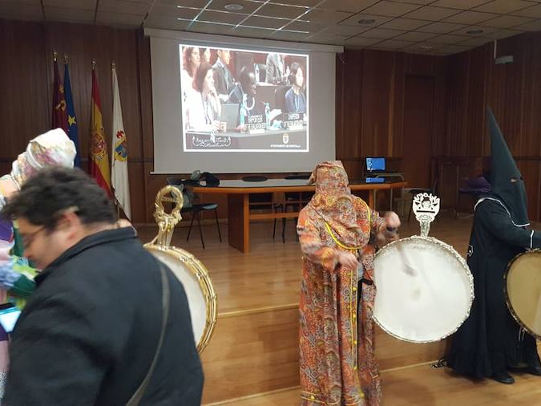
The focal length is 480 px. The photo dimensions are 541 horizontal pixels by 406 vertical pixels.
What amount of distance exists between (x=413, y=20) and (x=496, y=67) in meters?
1.95

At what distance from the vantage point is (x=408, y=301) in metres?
2.30

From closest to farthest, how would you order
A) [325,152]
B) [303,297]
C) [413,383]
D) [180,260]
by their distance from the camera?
[180,260], [303,297], [413,383], [325,152]

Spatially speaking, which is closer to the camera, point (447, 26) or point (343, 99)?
point (447, 26)

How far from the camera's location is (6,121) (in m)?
6.18

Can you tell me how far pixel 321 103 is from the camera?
7469mm

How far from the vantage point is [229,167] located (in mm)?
7103

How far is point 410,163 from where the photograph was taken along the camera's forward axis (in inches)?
326

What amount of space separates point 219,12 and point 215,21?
0.40m

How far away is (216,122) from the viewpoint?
6.94 meters

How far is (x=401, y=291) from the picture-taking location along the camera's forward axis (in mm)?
2313

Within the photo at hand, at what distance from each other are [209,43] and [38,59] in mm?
2171

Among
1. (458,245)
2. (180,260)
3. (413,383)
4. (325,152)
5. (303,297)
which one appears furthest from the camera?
(325,152)

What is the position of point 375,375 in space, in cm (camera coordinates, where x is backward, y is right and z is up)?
(-250, 56, -91)

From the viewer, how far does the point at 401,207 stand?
7775 mm

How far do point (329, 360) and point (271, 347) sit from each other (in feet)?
2.49

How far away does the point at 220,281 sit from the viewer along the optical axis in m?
3.79

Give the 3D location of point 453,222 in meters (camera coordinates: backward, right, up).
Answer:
(-6.85, 2.70, -0.29)

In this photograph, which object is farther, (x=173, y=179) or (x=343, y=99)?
(x=343, y=99)

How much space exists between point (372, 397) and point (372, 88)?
20.1 ft

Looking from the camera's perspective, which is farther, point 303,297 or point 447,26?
point 447,26

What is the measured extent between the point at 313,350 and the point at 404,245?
27.4 inches

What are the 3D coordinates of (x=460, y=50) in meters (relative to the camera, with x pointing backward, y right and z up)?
(-7.62, 3.12, 2.51)
